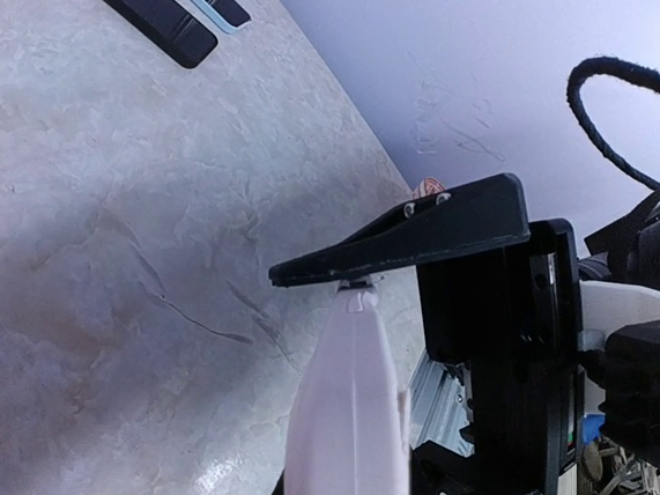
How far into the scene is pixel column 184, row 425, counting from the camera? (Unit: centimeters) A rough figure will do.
21cm
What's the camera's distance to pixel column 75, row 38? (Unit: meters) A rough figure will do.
0.26m
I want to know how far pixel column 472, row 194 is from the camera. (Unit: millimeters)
117mm
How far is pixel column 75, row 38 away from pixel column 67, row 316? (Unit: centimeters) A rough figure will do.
23cm
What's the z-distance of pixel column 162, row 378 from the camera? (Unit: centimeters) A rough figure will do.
21cm
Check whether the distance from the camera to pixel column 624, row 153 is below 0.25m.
No
